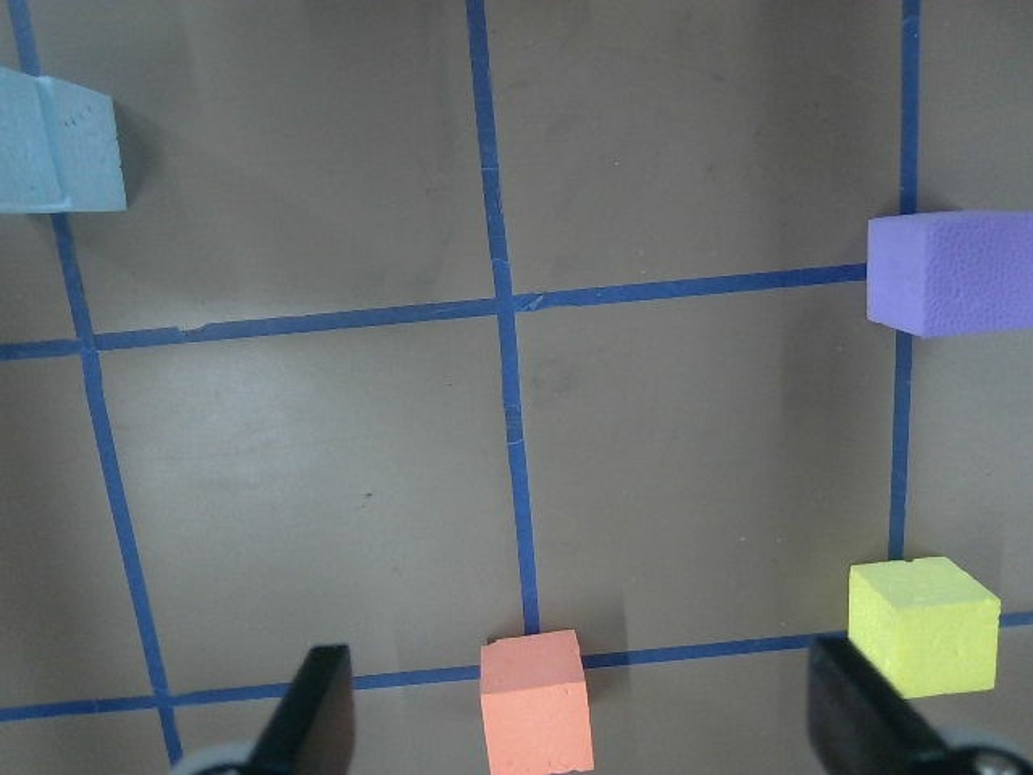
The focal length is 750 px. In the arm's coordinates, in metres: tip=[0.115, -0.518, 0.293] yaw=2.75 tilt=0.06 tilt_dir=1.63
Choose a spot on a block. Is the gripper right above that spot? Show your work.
Block: at (924, 617)
Spot straight below the gripper: (528, 405)
Gap right in the picture ≈ 0.219 m
Gap up in the picture ≈ -0.117 m
Picture right, in the arm's axes = (cos(yaw), sin(yaw)) = (cos(2.75), sin(2.75)) = (-0.924, 0.382)
Picture up, in the arm's axes = (-sin(yaw), cos(yaw)) = (-0.382, -0.924)
Move = gap right · picture right + gap up · picture up = 0.219 · (-0.924, 0.382) + (-0.117) · (-0.382, -0.924) = (-0.158, 0.192) m
New position = tip + move = (0.115, -0.518) + (-0.158, 0.192) = (-0.043, -0.326) m
Length of the move = √((-0.158)² + 0.192²) = 0.249 m
Lined up (within 0.02 m)? 0.249 ≥ 0.02, so no
